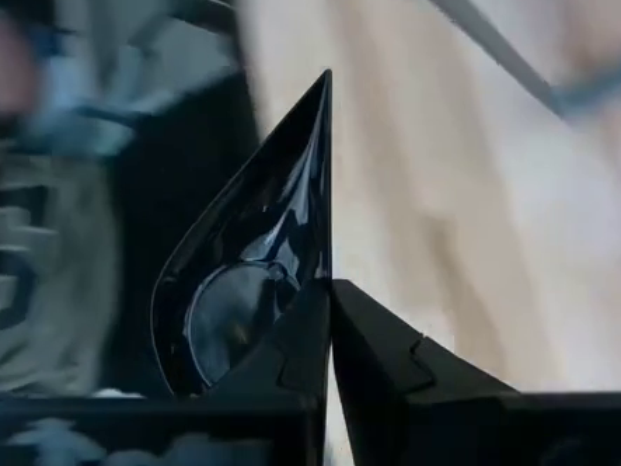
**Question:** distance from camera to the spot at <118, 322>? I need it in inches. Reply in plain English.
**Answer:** The depth of the spot at <118, 322> is 28.2 in.

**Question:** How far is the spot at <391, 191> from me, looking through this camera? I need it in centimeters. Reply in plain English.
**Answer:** The distance between the lens and the spot at <391, 191> is 24.6 cm.

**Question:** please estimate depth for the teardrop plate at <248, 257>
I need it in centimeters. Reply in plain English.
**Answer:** Along the camera's viewing axis, the teardrop plate at <248, 257> is 12.8 cm out.

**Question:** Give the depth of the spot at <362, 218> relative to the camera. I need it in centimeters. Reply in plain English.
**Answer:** From the viewpoint of this photo, the spot at <362, 218> is 25.8 cm away.

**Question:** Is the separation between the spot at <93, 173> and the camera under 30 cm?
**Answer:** no

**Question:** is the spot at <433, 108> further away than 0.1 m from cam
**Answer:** yes

